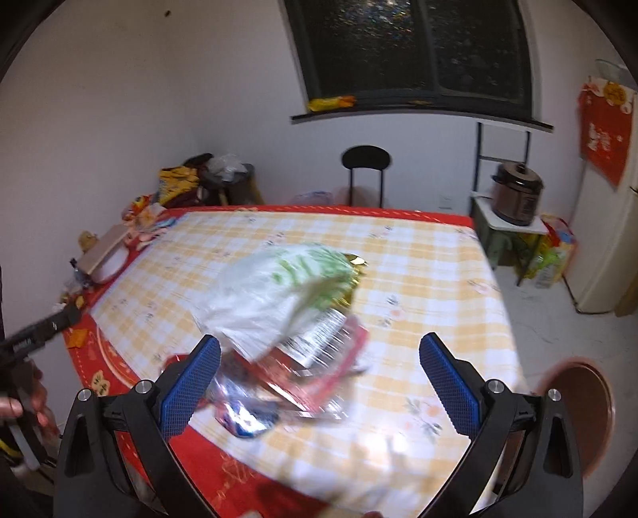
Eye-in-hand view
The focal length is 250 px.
How far are the point at column 477, row 98 and the label located at column 320, row 337 from each other, in cm? Roughly is fine. Use a full sentence. -> Measured point to point, the point at column 477, row 98 and the label located at column 320, row 337 are 156 cm apart.
From the viewpoint of this shot, is the point at column 276, row 346 under 40 cm away? -> Yes
quick q: the label located at column 320, row 337 under 12 cm from the cam? -> No
How far does the white plastic bag located at column 275, row 295 lie from the point of view of this shot, in cm? Roughly is fine. Use a full sentence. -> Seen from the camera, the white plastic bag located at column 275, row 295 lies at a depth of 22 cm.
In the actual world, the point at column 127, row 236 is how far from the rice cooker located at column 516, row 193, in cm? Roughly is fine. Use a full sentence. -> From the point at column 127, row 236 to the rice cooker located at column 516, row 193 it is 181 cm.
Depth to the rice cooker located at column 516, row 193, please. Measure in cm. Roughly is fine. Use a full sentence. -> The rice cooker located at column 516, row 193 appears at a camera distance of 82 cm.
How long would a straight line from the white plastic bag located at column 275, row 295 to the point at column 277, row 232 be, in cm? Roughly is fine. Use a full sentence. -> The direct distance between the white plastic bag located at column 275, row 295 and the point at column 277, row 232 works out to 46 cm.
Tell me the distance between the camera and the point at column 277, row 232. Measure in cm. Roughly is fine. Use a full sentence. -> In this image, the depth of the point at column 277, row 232 is roughly 66 cm.
